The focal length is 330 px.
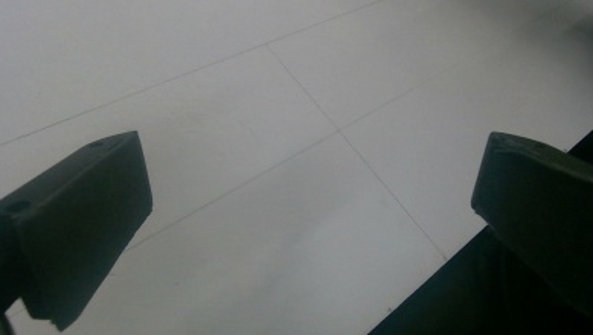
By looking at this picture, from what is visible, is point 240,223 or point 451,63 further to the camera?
point 451,63

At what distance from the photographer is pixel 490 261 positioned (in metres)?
0.207

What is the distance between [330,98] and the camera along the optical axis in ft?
0.801

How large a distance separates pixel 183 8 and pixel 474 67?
24.8 cm

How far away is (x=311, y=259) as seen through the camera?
0.615 ft

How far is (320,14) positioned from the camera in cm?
28.5

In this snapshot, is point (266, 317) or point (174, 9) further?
point (174, 9)

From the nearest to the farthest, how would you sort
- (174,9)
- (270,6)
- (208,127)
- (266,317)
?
(266,317) < (208,127) < (174,9) < (270,6)

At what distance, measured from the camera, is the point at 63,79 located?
0.689 feet

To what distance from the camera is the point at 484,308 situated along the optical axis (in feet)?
0.631

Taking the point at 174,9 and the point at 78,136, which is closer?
the point at 78,136

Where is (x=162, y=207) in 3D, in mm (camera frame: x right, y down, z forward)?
(-76, 23, 184)

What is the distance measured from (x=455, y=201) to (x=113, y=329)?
21.3 centimetres

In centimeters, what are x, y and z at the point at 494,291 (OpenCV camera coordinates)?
(11.8, 7.4, 19.8)

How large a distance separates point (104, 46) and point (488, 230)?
28.9cm

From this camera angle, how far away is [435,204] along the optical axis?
0.720ft

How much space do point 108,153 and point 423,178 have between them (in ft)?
0.660

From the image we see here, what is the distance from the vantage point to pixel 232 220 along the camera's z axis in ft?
0.620

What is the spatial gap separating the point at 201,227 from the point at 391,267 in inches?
4.40

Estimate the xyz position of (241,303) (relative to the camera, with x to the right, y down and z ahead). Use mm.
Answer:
(-29, 71, 169)

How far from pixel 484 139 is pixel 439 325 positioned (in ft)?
0.473

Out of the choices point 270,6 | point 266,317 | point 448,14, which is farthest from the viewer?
point 448,14

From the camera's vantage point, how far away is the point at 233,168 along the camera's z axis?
0.669 ft
